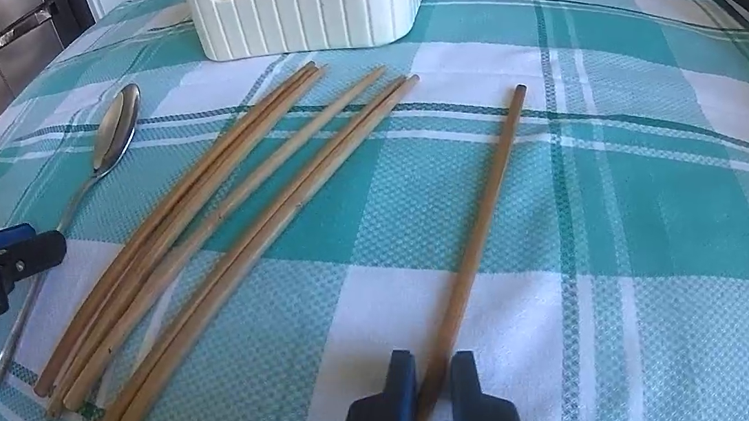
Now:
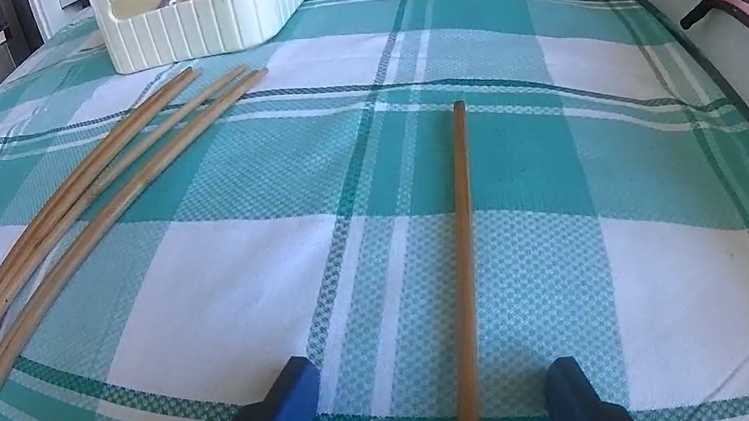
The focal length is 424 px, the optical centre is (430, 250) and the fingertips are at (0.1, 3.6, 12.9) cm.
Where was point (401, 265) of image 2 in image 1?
[636, 334]
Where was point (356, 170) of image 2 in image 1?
[567, 220]
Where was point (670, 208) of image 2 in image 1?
out of view
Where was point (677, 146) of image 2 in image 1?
out of view
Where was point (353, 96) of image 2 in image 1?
[531, 124]
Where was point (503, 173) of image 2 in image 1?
[706, 235]
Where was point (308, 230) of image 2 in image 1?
[535, 291]
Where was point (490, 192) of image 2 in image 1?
[700, 256]
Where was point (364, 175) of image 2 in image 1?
[577, 227]
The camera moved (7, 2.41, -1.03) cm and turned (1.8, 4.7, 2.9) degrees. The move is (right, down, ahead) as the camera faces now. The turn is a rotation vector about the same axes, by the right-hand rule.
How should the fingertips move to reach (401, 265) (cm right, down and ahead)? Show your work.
In image 1: (636, 334)
Lens distortion: too large to triangulate
Estimated depth ≈ 14.4 cm
Right of the camera = (x − centre x) × depth ÷ focal length = (401 − 430) × 14.4 ÷ 424 = -1.0 cm
Down from the camera = (y − centre y) × depth ÷ focal length = (265 − 250) × 14.4 ÷ 424 = 0.5 cm
Offset = (right, down, depth) − fingertips = (-1.0, 0.5, 14.4) − (0.1, 3.6, 12.9) = (-1.1, -3.1, 1.5) cm
Would the fingertips close on that exact spot? no
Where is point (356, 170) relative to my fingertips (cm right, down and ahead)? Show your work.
In image 1: (567, 220)
Lens distortion: small
Corrected for the turn = (567, 220) rotated by (-1.8, -4.7, -2.9) degrees = (528, 228)
Parallax in x = 528 − 356 = 172 px
Pixels from centre = 528 − 430 = 98 px
Depth = (focal length × move right − pixels from centre × move ahead) ÷ parallax = (424 × 7 − 98 × (-1.03)) ÷ 172 = (2968 − (-100.94)) ÷ 172 = 3068.94 ÷ 172 = 17.8 cm
Right of the camera = (x − centre x) × depth ÷ focal length = (356 − 430) × 17.8 ÷ 424 = -3.1 cm
Down from the camera = (y − centre y) × depth ÷ focal length = (170 − 250) × 17.8 ÷ 424 = -3.4 cm
Offset = (right, down, depth) − fingertips = (-3.1, -3.4, 17.8) − (0.1, 3.6, 12.9) = (-3.2, -7.0, 4.9) cm
Would the fingertips close on that exact spot? no
